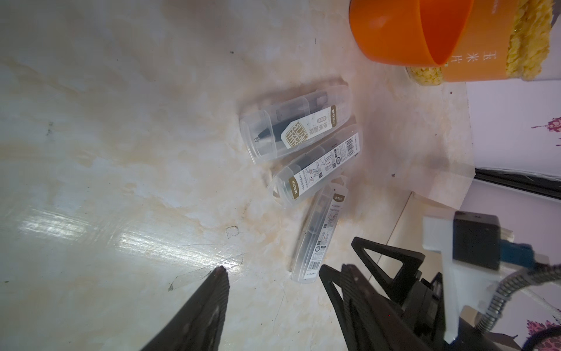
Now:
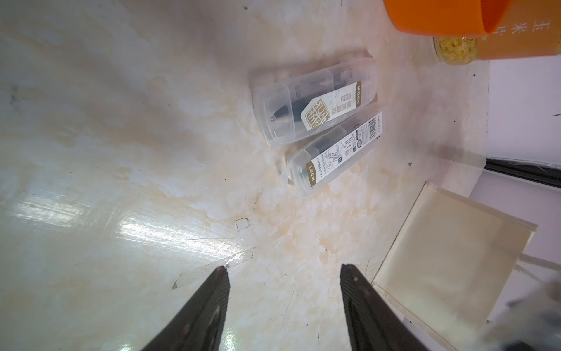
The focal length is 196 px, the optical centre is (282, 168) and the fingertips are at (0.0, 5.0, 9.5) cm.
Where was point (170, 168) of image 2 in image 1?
[169, 183]
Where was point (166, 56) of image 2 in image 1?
[167, 93]
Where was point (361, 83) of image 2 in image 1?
[336, 106]
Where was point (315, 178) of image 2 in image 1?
[297, 191]
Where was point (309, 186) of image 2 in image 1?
[293, 198]
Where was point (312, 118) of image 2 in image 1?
[291, 138]
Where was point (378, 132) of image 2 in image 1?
[356, 150]
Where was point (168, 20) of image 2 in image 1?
[169, 66]
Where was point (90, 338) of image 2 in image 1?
[96, 334]
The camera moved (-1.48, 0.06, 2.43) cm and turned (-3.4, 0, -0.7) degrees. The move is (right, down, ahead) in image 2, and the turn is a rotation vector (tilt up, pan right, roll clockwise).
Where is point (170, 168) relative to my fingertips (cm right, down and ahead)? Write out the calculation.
Match in image 1: (169, 183)
Lens distortion: small
Corrected for the turn = (169, 183) rotated by (3.4, 0, 0.7) degrees = (169, 170)
Shift in y = 170 - 168 = 2 px, too small to triangulate
Depth ≈ 12.7 cm
Right of the camera = (x - centre x) * depth / focal length = (170 - 282) * 12.7 / 196 = -7.3 cm
Down from the camera = (y - centre y) * depth / focal length = (168 - 168) * 12.7 / 196 = 0.0 cm
From the fingertips = (right, down, depth) - fingertips = (-7.3, 0.0, 12.7) - (0.0, 5.0, 9.5) = (-7.3, -5.0, 3.2) cm
Between the fingers? no
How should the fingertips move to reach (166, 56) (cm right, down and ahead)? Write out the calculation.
Match in image 1: (167, 93)
Lens distortion: small
Corrected for the turn = (167, 93) rotated by (3.4, 0, 0.7) degrees = (165, 78)
Shift in y = 78 - 56 = 22 px
Pixels from centre = 78 - 168 = -90 px
Depth = (focal length * move down - pixels from centre * move ahead) / shift = (196 * 0.06 - (-90) * 2.43) / 22 = (11.76 - (-218.7)) / 22 = 230.46 / 22 = 10.5 cm
Right of the camera ≈ -6.2 cm
Down from the camera ≈ -5.6 cm
From the fingertips = (right, down, depth) - fingertips = (-6.2, -5.6, 10.5) - (0.0, 5.0, 9.5) = (-6.2, -10.6, 1.0) cm
Between the fingers? no
